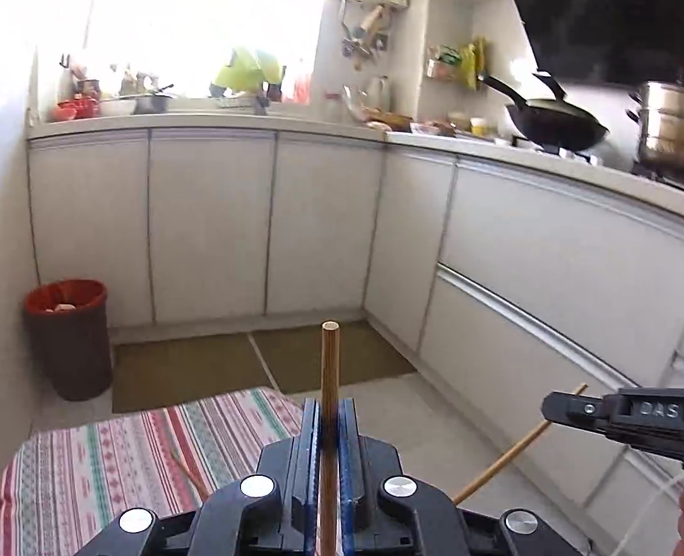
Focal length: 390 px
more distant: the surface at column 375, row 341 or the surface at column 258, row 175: The surface at column 375, row 341
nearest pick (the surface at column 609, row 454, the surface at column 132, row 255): The surface at column 609, row 454
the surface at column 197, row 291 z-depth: 124.0 centimeters
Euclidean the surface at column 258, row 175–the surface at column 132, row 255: 47.0 centimeters
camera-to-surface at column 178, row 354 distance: 120.4 centimeters
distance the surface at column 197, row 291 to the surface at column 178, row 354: 22.0 centimeters
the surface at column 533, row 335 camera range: 81.5 centimeters
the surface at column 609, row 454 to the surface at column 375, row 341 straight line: 96.8 centimeters
